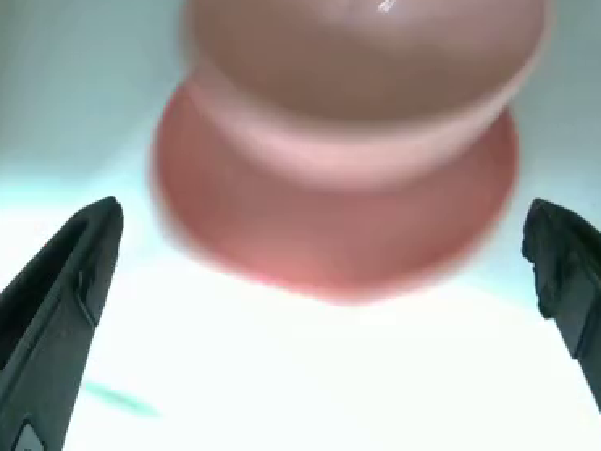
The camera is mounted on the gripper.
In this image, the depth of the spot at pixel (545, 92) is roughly 24 centimeters.
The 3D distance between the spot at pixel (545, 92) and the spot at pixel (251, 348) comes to 17 centimeters.
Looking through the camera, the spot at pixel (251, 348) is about 21 centimeters away.
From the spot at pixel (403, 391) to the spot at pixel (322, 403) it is 3 centimeters.
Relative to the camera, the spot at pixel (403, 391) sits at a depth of 19 centimeters.
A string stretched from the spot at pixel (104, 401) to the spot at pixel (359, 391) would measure 10 centimeters.
